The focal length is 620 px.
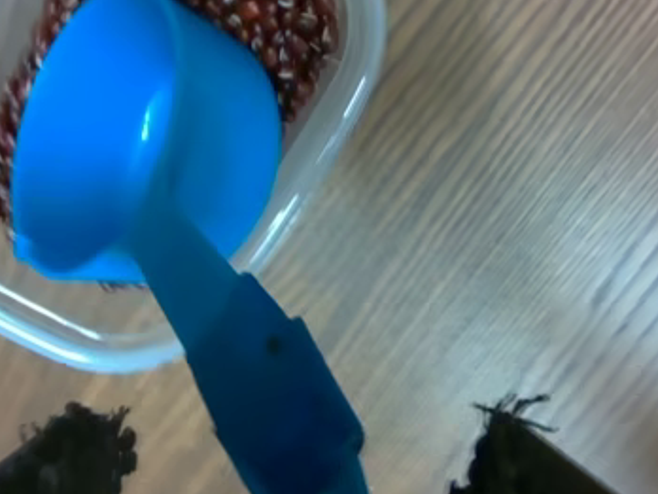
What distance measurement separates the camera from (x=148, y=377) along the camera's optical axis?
0.281 m

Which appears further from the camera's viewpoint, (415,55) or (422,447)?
(422,447)

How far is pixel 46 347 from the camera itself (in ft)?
0.628

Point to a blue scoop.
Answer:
[148, 146]

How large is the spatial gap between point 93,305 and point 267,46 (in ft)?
0.474

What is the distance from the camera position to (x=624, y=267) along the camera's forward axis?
0.276 meters

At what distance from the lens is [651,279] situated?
27.8cm

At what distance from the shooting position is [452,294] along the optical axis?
27.5 centimetres

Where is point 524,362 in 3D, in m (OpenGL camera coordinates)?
(0.090, -0.053, -0.289)

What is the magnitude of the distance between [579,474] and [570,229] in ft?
0.693

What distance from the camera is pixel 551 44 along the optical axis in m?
0.240

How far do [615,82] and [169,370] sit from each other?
0.743ft

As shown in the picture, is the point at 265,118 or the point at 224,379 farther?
the point at 265,118

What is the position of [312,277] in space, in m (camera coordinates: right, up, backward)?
(-0.007, -0.013, -0.269)

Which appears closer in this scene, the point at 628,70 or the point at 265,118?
the point at 265,118

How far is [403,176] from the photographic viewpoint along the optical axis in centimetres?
25.5

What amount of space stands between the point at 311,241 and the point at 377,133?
0.053 meters

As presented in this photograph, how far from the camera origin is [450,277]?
272 millimetres
